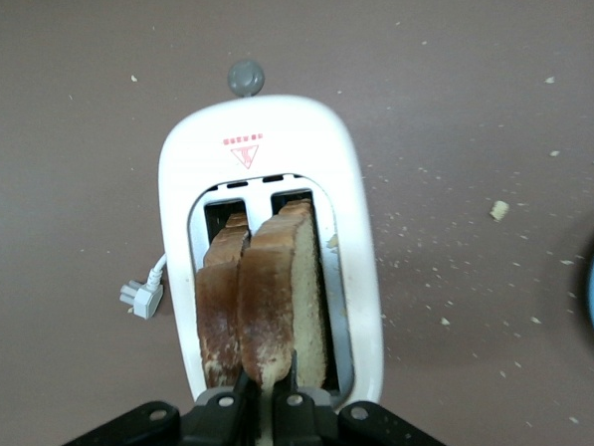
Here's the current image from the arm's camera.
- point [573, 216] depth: 37.5 centimeters
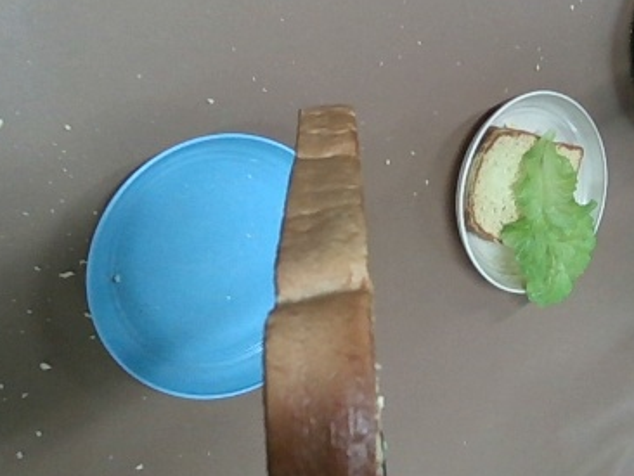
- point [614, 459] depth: 81.2 centimeters
